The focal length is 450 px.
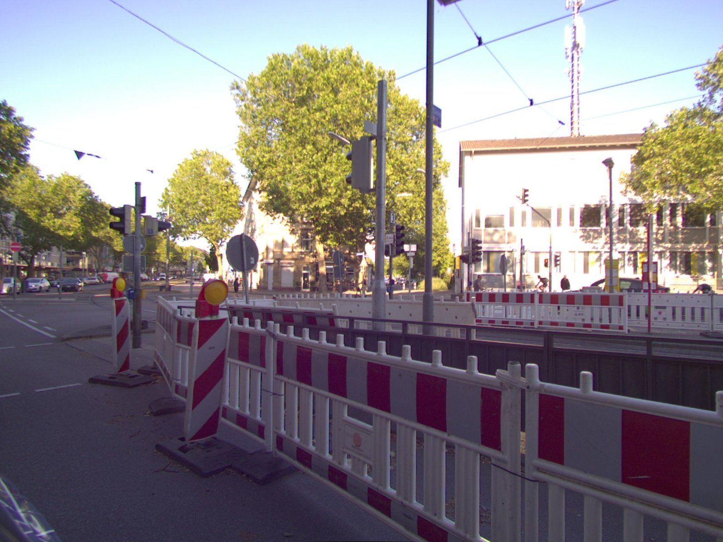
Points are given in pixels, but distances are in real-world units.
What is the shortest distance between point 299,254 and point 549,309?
42304 millimetres

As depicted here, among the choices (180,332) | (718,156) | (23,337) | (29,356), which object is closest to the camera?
(180,332)

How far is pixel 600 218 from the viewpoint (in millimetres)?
36122

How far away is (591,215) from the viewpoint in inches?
1536

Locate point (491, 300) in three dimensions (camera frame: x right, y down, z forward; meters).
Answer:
(3.68, 0.81, 12.73)

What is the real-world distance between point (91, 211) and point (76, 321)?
213 ft

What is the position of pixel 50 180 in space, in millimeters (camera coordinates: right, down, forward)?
(-46723, -13225, 68211)

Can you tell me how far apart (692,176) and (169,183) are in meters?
58.2

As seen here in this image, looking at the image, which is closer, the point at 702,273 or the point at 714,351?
the point at 714,351

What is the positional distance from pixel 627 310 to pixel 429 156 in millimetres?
10334

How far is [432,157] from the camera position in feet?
15.1

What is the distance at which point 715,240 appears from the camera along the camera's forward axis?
3450 centimetres

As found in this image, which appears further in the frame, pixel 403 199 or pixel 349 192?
pixel 403 199

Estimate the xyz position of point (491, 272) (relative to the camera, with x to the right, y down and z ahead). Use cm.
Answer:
(1107, 12, 3822)

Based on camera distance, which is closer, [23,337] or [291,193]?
[23,337]

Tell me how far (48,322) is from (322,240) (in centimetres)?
2734

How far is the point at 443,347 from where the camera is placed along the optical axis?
392 inches

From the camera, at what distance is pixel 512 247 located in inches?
1472

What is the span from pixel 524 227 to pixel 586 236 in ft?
16.5

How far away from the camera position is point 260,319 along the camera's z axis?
19.8 feet

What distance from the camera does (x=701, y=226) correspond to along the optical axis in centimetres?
3475

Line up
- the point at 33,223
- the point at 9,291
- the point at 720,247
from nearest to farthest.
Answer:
the point at 720,247 → the point at 9,291 → the point at 33,223

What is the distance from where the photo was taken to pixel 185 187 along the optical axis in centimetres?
5889
